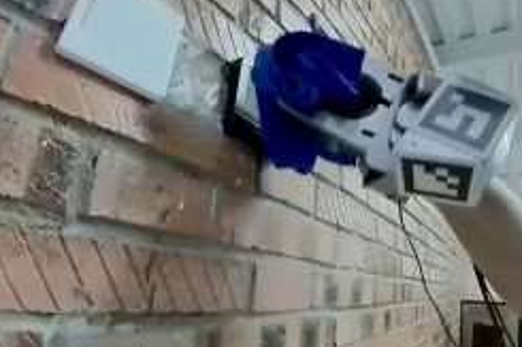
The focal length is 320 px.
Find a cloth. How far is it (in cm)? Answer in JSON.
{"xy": [307, 71], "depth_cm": 23.9}
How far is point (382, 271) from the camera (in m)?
0.65
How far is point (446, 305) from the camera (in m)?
1.40
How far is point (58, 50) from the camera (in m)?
0.17
